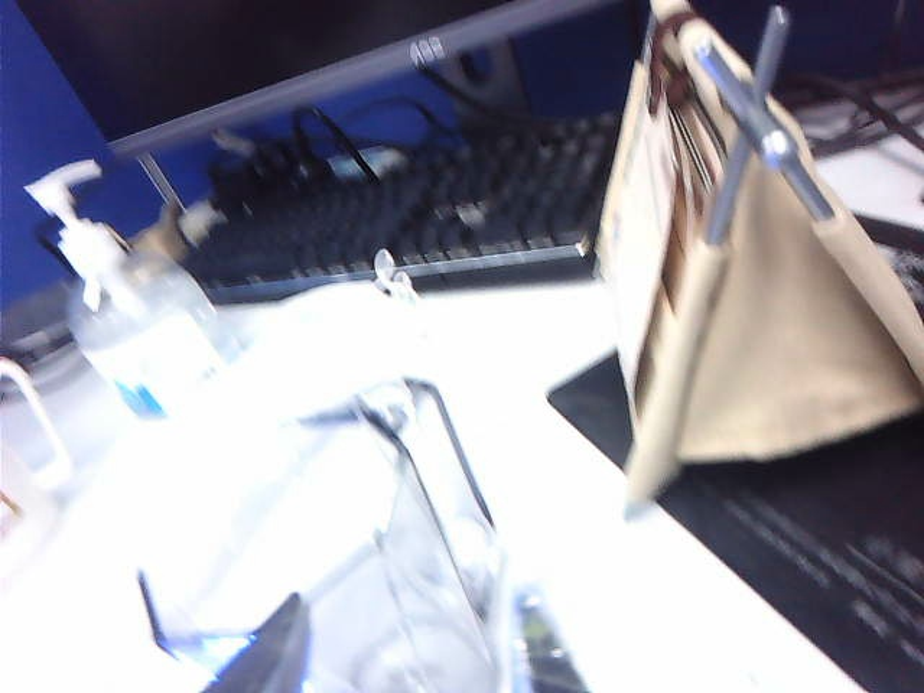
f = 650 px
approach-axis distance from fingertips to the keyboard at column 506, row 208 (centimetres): 36.0
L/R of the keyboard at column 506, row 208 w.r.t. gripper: right
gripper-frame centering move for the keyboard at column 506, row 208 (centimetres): right 2.5, down 7.0
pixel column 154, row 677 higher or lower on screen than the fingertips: lower
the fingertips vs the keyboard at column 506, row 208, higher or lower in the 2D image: lower
